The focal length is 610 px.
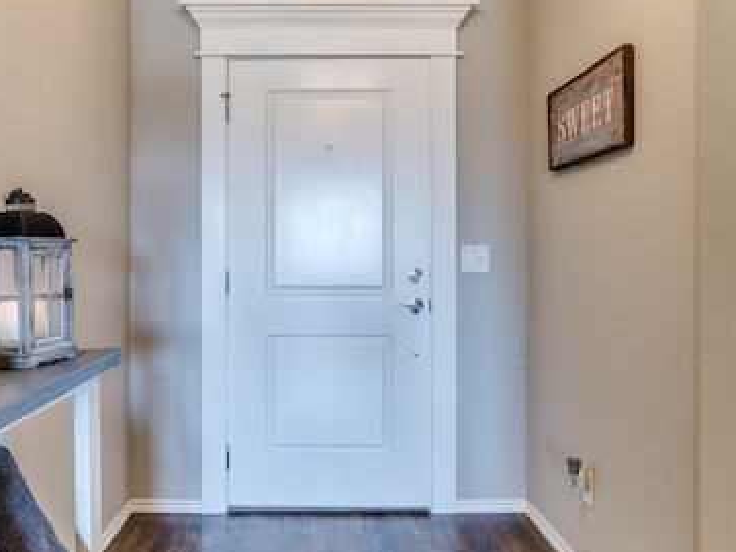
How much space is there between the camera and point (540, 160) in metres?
2.60

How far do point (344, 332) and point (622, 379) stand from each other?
45.0 inches

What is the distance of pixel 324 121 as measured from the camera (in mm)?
2621

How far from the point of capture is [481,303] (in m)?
2.73

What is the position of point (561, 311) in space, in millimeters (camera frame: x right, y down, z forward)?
(722, 135, 2391)

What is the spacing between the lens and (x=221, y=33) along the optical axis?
256 cm

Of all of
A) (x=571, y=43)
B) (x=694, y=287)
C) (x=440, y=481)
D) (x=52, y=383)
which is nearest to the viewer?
(x=52, y=383)

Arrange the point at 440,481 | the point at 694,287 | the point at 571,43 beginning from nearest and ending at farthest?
1. the point at 694,287
2. the point at 571,43
3. the point at 440,481

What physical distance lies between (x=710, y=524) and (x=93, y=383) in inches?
58.8

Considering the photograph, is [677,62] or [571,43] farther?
[571,43]

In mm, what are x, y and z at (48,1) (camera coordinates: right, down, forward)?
(-964, -826, 1754)

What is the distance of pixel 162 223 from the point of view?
2606 millimetres

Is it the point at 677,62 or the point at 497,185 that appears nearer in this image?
the point at 677,62

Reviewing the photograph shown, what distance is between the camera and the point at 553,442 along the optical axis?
8.09 feet

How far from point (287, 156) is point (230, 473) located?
140 centimetres

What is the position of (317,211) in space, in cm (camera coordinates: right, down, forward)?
(-22, -28, 263)

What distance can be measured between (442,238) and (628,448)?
44.5 inches

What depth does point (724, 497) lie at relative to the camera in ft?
5.05

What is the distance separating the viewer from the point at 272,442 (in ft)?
8.68

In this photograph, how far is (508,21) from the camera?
2721 mm

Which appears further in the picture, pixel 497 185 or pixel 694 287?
pixel 497 185

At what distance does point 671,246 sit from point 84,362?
146cm

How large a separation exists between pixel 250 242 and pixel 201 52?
0.84 m
